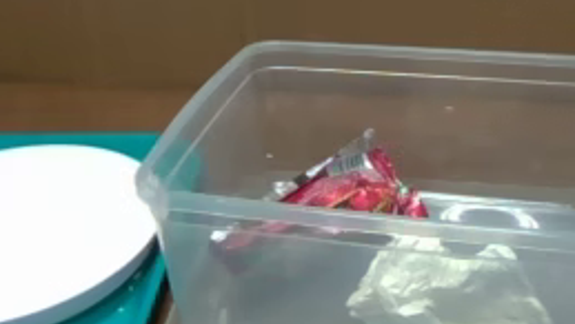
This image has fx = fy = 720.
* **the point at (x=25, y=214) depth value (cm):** 46.9
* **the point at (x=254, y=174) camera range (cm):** 45.7
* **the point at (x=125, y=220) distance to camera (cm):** 44.9
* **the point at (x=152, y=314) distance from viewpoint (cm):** 38.0
